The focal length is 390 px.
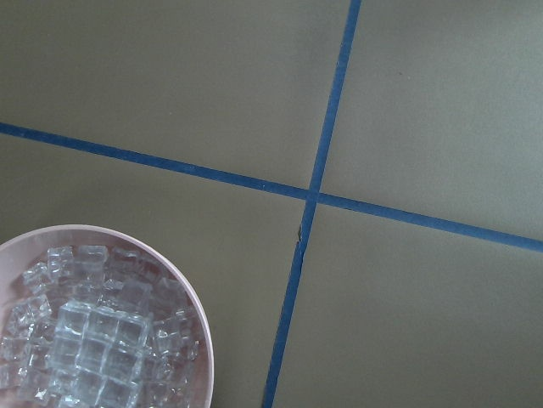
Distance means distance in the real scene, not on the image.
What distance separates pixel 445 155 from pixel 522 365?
20.6 cm

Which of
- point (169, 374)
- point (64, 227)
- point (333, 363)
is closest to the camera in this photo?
point (64, 227)

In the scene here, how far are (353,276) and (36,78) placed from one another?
365 millimetres

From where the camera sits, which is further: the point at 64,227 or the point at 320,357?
the point at 320,357

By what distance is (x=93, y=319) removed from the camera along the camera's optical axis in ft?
1.02

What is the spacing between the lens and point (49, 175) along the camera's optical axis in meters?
0.38

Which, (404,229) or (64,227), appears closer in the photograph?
(64,227)

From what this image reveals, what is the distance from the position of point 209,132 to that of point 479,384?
34.3cm

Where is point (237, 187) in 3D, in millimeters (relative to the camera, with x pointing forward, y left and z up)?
(375, 33, 15)

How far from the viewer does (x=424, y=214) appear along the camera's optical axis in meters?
0.37

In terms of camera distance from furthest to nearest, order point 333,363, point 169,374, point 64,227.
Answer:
1. point 333,363
2. point 169,374
3. point 64,227

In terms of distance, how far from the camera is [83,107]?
0.39 metres

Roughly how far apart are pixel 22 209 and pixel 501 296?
461 millimetres

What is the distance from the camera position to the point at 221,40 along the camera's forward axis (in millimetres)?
387

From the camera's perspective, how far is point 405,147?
37.5 cm

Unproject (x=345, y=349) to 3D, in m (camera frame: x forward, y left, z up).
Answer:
(0.362, -0.068, -0.136)

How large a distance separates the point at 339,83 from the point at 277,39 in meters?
0.07

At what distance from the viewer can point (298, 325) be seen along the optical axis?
1.195 ft

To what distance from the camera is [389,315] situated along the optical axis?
0.36m

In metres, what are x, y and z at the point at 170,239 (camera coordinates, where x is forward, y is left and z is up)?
(0.373, 0.096, -0.035)

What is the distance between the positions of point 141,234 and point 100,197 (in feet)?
0.17

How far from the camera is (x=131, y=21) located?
39.0 centimetres
